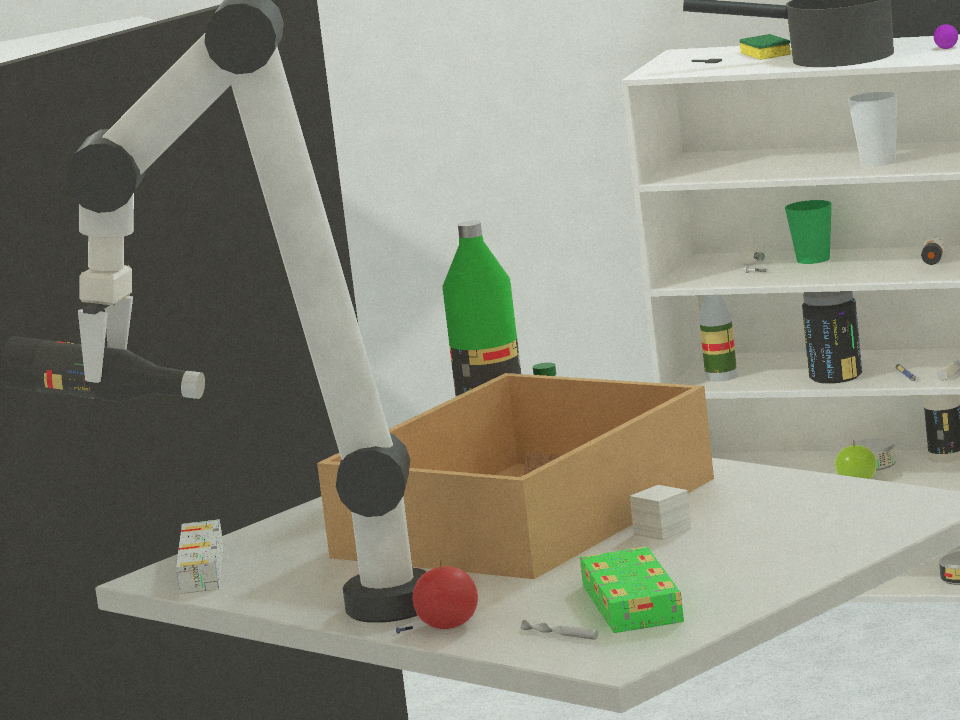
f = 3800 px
Distance, the spot at (209,565) to the bottle at (69,374) in m? No need to be exact. -> around 0.3 meters
Let me know the depth of the bottle at (69,374). Report lengths in m. No need to be exact. -> around 4.3 meters
Less than 9 meters between the lens and the box at (199,556)? Return a boolean. -> true
